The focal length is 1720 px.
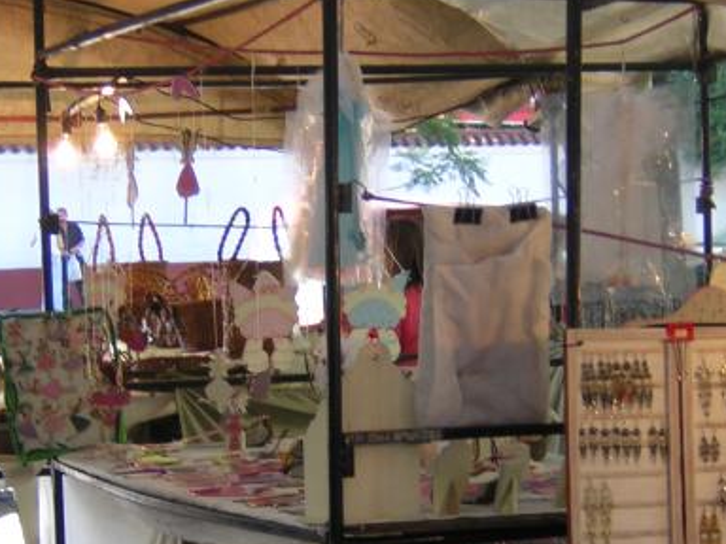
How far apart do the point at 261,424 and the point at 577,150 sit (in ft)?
10.1

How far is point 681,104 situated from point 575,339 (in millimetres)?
2253

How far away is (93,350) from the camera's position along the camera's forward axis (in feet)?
19.2

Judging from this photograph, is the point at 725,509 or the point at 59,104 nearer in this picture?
the point at 725,509

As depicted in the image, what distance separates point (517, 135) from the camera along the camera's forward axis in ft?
40.3

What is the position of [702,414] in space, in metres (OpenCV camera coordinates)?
(0.61, 0.25, 3.04)

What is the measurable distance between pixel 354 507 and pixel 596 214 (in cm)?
177

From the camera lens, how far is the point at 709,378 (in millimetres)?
3052

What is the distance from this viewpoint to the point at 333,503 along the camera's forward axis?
11.6 feet

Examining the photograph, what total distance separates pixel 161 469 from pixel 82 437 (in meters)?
0.49

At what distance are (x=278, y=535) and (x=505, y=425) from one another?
68 centimetres

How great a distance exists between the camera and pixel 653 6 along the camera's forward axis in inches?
206

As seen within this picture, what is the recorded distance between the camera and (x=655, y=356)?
3041 mm

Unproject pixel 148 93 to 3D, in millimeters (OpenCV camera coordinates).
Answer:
(-1039, -865, 8399)

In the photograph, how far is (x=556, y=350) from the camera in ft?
20.3

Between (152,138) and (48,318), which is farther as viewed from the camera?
(152,138)

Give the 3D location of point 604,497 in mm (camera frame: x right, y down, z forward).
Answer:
(421, 395, 2979)

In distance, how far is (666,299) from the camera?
16.4ft

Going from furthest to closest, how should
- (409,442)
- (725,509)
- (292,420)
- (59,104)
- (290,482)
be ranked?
(59,104)
(292,420)
(290,482)
(409,442)
(725,509)

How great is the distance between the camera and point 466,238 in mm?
3674

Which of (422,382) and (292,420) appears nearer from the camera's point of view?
(422,382)

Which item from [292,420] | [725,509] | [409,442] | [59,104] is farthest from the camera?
[59,104]

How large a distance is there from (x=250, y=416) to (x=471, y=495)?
84.8 inches
